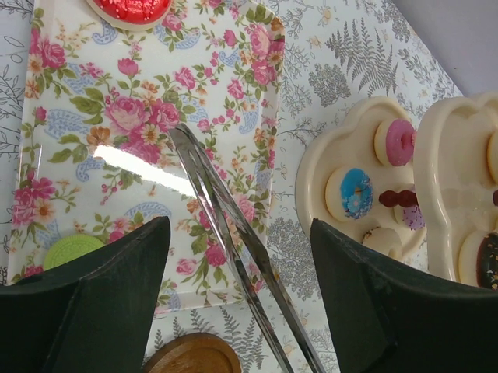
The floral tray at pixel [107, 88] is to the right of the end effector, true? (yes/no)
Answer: No
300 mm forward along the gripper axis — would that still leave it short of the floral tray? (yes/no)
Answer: No
